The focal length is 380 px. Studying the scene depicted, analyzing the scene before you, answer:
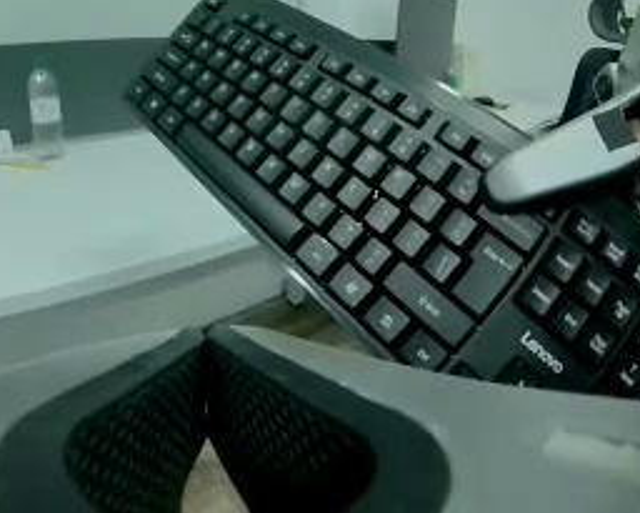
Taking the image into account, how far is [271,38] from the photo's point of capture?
238mm

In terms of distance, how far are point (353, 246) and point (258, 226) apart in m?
0.06

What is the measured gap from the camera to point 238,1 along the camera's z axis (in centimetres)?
25.3

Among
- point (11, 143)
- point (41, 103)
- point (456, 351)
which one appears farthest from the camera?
point (11, 143)

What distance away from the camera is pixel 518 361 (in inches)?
6.99

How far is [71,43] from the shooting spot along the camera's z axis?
0.62 m

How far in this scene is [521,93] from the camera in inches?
71.42

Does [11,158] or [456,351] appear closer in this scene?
[456,351]

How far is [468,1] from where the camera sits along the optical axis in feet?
5.73

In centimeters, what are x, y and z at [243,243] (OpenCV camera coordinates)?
(-9.6, -1.4, 48.7)

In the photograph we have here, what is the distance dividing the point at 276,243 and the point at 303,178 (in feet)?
0.13

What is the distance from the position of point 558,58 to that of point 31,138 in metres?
2.19

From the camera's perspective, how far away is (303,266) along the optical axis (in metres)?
0.21

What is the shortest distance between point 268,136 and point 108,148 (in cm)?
68.3

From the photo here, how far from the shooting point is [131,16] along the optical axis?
88.9 cm

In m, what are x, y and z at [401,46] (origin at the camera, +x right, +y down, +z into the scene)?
(0.317, -0.702, 1.205)

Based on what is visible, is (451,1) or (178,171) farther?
(451,1)

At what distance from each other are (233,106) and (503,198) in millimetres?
171

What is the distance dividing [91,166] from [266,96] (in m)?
0.58

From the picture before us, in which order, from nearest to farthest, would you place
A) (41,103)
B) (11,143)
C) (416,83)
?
(416,83)
(41,103)
(11,143)

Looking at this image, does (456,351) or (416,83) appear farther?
(416,83)

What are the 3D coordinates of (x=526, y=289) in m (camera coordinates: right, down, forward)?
(0.097, 0.019, 0.185)

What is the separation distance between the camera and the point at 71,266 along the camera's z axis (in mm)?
365
